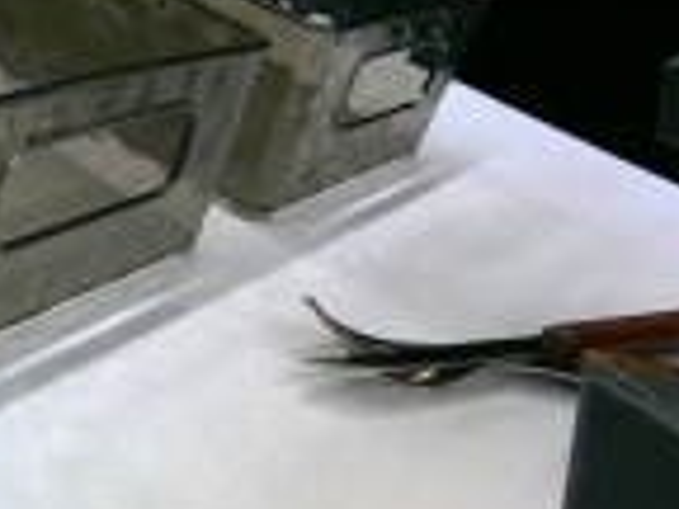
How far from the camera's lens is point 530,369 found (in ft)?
1.184

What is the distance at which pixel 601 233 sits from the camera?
506 mm

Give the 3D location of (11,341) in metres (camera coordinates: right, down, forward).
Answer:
(-0.092, 0.024, 0.278)

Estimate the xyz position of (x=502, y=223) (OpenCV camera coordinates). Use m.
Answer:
(0.068, -0.012, 0.477)

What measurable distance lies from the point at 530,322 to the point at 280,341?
0.113 metres

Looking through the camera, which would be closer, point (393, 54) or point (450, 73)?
point (393, 54)

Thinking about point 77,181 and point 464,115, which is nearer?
point 77,181

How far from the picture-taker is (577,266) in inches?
18.30

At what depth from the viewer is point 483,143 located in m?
0.561

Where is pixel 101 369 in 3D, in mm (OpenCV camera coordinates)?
(-67, 32, 283)

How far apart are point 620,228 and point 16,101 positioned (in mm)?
355

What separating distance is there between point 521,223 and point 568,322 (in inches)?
4.27

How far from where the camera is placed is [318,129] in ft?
1.296

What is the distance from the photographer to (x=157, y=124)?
320mm

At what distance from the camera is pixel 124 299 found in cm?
31.8

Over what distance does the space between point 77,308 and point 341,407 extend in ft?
0.278

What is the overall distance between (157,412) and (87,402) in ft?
0.065

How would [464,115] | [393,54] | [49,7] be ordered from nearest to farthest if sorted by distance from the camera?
[49,7], [393,54], [464,115]

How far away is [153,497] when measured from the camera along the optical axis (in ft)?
0.810

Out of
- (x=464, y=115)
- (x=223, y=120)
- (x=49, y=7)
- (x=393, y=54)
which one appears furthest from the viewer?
(x=464, y=115)

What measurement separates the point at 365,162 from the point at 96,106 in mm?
211

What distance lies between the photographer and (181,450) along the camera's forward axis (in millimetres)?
266

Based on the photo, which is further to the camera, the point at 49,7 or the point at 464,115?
the point at 464,115
